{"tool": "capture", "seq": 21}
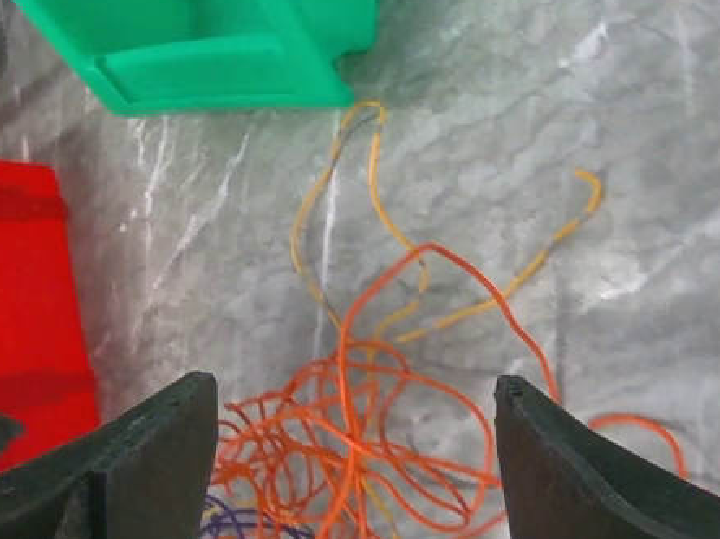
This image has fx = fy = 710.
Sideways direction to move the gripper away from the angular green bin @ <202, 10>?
right
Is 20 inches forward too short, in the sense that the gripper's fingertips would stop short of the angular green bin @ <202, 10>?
no
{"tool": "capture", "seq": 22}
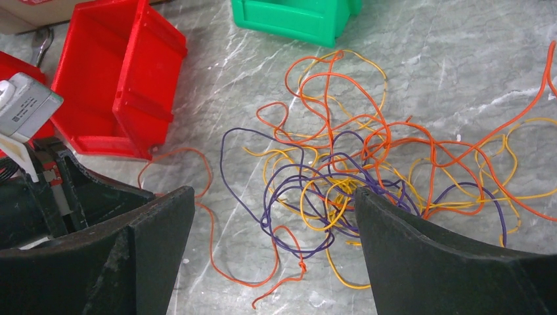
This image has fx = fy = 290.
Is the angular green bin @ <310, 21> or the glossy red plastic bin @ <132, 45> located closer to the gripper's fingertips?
the angular green bin
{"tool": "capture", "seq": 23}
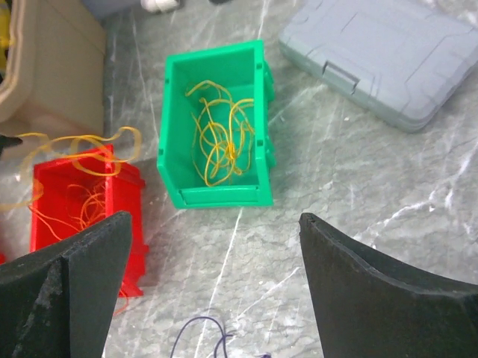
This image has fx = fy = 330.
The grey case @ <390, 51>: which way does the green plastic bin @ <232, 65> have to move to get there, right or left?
right
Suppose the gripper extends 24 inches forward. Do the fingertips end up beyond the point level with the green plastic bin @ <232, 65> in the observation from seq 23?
yes
